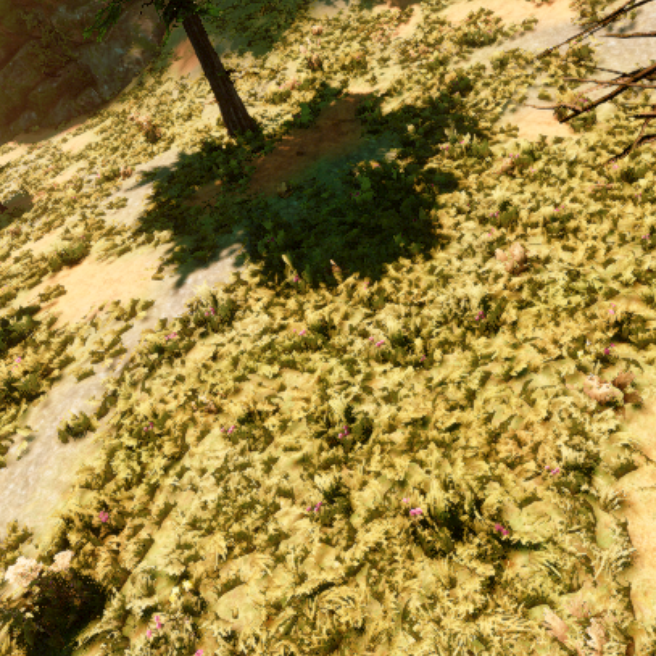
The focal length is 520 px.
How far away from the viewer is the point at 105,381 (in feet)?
24.3

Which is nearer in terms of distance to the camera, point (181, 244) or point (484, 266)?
point (484, 266)

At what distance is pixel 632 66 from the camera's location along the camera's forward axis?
924 cm

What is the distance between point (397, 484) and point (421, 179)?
6.19m

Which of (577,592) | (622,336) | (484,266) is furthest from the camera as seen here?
(484,266)

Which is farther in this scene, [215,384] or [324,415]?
[215,384]

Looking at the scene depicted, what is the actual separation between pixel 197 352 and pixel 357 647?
14.0 feet

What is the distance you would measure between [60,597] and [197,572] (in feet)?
3.85

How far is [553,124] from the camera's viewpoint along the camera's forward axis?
9460 millimetres

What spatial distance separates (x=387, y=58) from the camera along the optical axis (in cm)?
1311

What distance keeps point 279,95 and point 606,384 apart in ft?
39.0

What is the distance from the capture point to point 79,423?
684 centimetres

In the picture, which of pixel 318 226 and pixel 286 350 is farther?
pixel 318 226

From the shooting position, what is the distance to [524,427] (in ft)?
17.2

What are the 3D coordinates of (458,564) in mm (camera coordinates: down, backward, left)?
(1934, -4491, -1110)

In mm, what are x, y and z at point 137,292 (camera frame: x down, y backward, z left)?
(-664, -8997, 3156)

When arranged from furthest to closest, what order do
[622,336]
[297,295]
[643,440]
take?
[297,295] > [622,336] > [643,440]

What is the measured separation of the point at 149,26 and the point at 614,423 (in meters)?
21.9

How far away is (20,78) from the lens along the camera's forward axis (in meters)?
19.3

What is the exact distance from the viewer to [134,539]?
5552 millimetres

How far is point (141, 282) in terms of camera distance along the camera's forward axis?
9197mm

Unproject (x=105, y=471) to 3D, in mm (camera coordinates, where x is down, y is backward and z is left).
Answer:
(1521, -6189, 2414)

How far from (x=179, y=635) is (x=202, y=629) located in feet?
0.57
